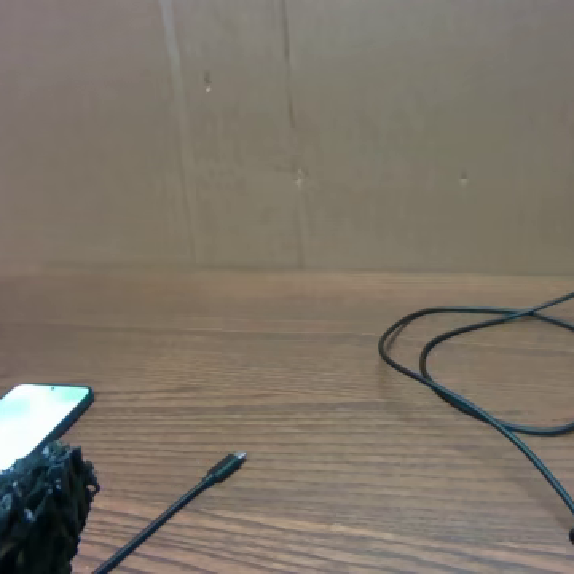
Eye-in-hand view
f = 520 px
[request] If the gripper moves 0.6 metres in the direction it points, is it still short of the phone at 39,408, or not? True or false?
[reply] false
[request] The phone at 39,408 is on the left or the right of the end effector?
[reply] left
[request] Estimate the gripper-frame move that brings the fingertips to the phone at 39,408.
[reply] 0.247 metres left; 0.191 metres down; 0.261 metres forward
